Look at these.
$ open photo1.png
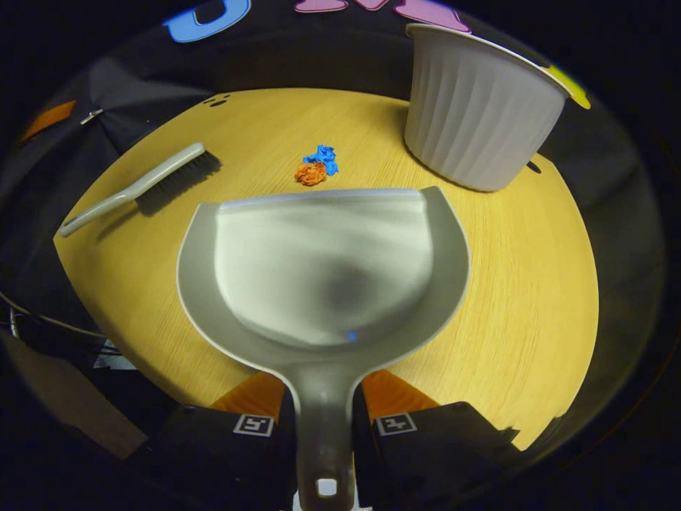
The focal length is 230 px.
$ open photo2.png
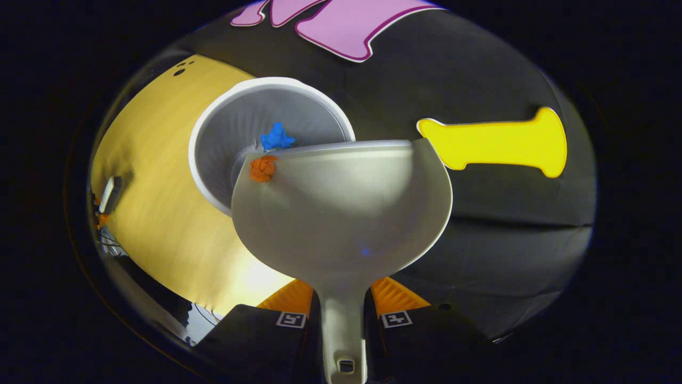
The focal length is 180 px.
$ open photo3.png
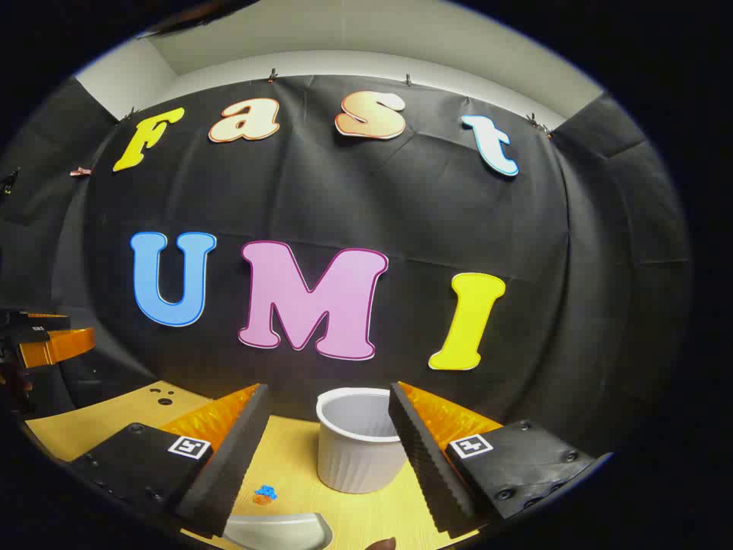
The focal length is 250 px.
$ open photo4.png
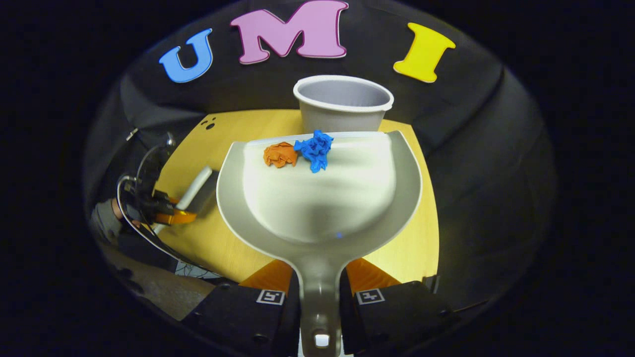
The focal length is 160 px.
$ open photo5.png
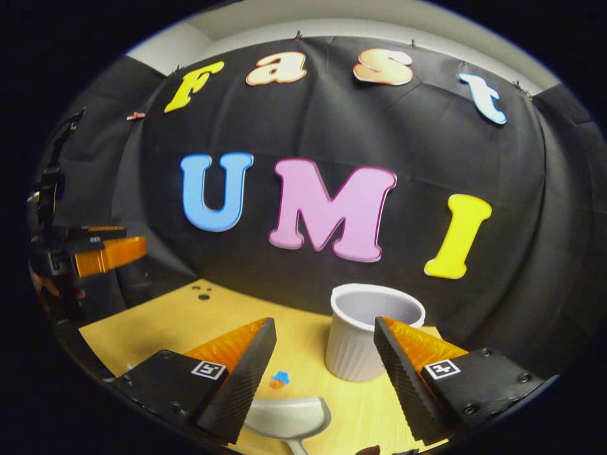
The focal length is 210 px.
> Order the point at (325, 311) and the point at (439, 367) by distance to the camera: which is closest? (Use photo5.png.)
The point at (439, 367).
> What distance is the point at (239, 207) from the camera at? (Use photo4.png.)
About 159 millimeters.
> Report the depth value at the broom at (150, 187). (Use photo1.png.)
About 199 millimeters.
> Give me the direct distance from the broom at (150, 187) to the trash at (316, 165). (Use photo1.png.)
About 214 millimeters.
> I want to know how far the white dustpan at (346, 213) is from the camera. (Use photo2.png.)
About 179 millimeters.
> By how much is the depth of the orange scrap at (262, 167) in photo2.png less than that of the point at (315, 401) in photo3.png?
435 millimeters.
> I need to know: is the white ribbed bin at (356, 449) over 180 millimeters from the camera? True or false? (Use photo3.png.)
True.
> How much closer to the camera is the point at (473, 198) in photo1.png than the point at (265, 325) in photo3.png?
319 millimeters.
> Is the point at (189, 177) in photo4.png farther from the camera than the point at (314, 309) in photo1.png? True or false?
True.
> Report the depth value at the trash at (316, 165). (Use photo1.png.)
About 246 millimeters.
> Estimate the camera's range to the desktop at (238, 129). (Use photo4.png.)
About 600 millimeters.
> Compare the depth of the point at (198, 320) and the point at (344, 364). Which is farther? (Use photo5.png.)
The point at (198, 320).
